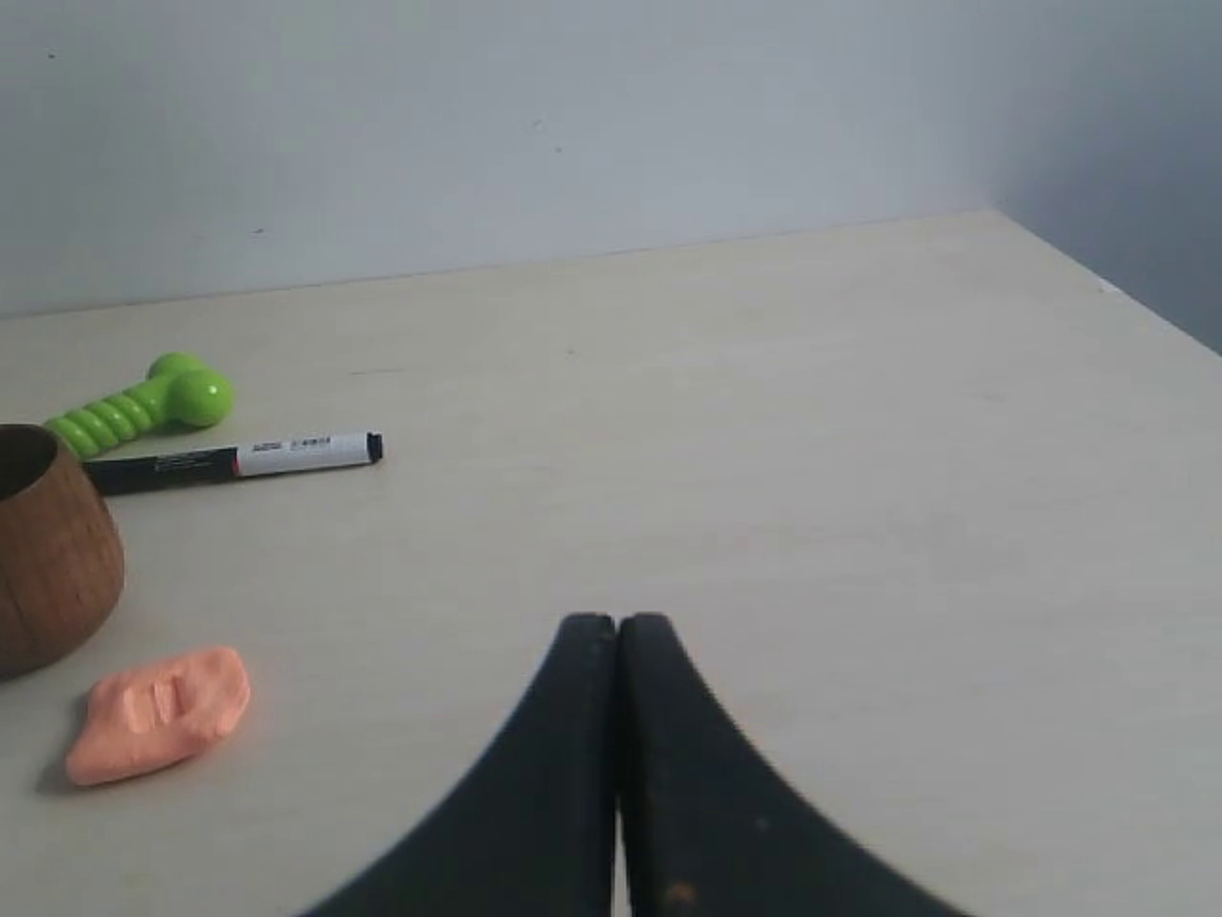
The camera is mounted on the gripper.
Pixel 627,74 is 128 mm above the table.
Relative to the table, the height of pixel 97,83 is 147 mm.
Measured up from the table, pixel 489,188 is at 58 mm.
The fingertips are 179 mm off the table.
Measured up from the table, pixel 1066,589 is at 0 mm.
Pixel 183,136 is 111 mm above the table.
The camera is 272 mm above the table.
